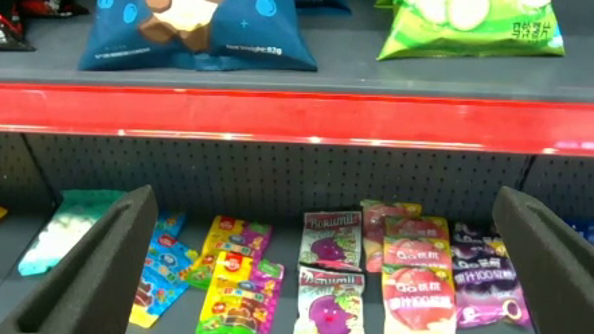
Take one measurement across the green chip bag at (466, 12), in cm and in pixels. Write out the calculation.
True size ≈ 13.9 cm
Edge pixels: (395, 15), (553, 10)
Size in pixels = √((553 - 395)² + (15 - 10)²) = 158 px
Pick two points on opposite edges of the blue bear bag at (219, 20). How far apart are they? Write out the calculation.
True size ≈ 17.1 cm
Edge pixels: (96, 20), (296, 20)
Size in pixels = 296 - 96 = 200 px
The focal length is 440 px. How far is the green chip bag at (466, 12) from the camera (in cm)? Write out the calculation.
Distance = focal length × true size / size in pixels = 440 × 13.9 / 158 = 38.7 cm
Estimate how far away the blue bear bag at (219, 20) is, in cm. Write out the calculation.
Distance = focal length × true size / size in pixels = 440 × 17.1 / 200 = 37.6 cm
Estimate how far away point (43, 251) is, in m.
0.826
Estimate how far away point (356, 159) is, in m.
0.797
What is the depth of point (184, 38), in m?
0.372
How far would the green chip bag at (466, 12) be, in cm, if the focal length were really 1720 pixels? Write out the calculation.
Distance = focal length × true size / size in pixels = 1720 × 13.9 / 158 = 151.3 cm
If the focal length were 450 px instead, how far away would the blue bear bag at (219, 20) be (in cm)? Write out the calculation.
Distance = focal length × true size / size in pixels = 450 × 17.1 / 200 = 38.5 cm
